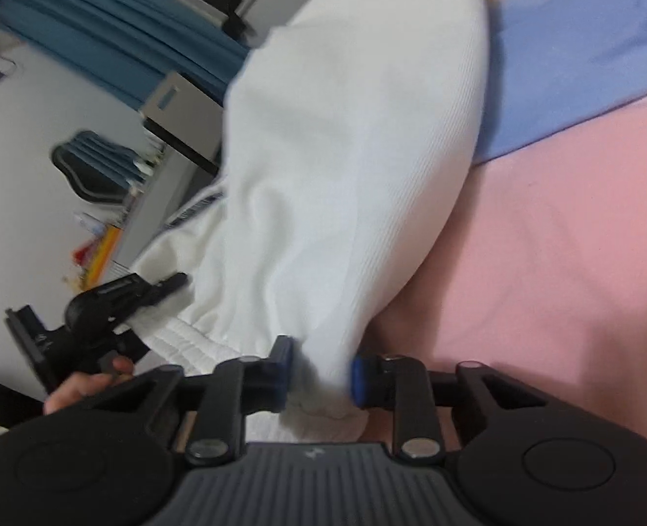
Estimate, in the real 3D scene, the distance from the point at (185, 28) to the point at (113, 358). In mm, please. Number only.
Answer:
1821
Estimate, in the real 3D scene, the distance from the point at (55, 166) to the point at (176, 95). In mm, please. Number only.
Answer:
811
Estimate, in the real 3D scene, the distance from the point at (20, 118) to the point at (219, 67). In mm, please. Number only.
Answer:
1198
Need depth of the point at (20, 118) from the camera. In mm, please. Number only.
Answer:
1382
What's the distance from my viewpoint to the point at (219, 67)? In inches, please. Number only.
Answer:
67
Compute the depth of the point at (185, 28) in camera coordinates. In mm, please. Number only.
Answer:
1486
